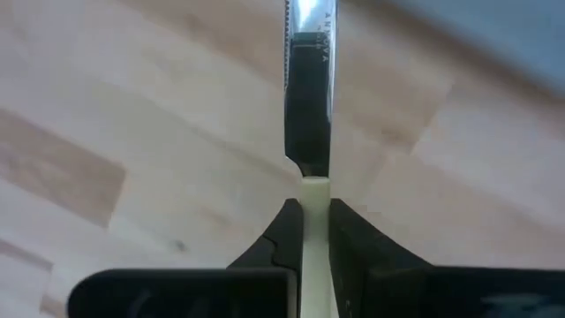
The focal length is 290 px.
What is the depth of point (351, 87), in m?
0.152
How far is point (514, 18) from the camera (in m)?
0.138
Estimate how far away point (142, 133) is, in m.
0.167
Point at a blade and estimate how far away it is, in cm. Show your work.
Pixel: (307, 88)
Edge pixels: (284, 87), (332, 89)
Span in the image = sqrt((332 - 284)^2 + (89 - 87)^2) = 48 px
Real span: about 1.5 cm
Depth = focal length * real span / span in the image = 290 * 1.5 / 48 = 9.1 cm
